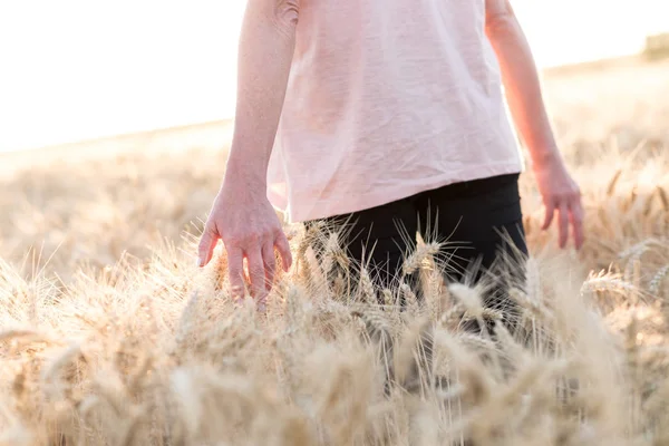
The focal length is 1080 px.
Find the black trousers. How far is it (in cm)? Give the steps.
Location: (451, 223)
Edge pixels: (308, 225), (522, 230)
Size in the image = sqrt((522 - 308)**2 + (230 - 225)**2) = 214 px
Real size ~ 34.0 cm
Distance = focal length * real size / size in the image = 1080 * 34.0 / 214 = 171.6 cm
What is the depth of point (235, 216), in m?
1.49
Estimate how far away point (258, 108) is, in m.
1.52
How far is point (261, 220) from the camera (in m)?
1.50
